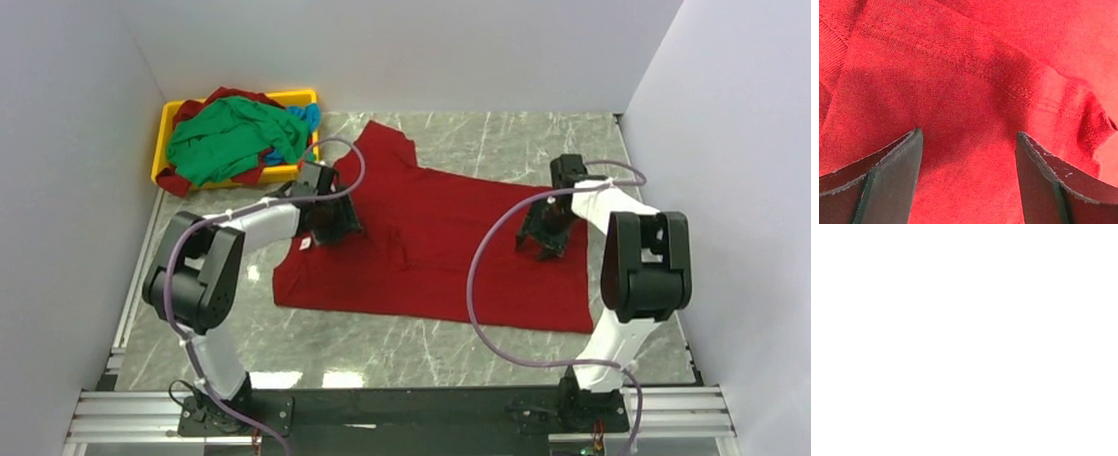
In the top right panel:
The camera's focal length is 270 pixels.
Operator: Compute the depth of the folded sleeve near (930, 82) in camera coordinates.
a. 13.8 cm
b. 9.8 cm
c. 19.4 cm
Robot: a.
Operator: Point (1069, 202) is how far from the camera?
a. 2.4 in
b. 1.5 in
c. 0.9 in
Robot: a.
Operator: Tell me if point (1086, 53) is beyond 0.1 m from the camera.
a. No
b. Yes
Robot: b.
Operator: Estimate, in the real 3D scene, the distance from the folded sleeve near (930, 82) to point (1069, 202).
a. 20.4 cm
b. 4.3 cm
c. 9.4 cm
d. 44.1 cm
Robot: c.
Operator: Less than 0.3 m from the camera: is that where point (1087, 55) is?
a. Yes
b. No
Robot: a.
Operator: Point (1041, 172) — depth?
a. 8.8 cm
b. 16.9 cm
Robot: a.
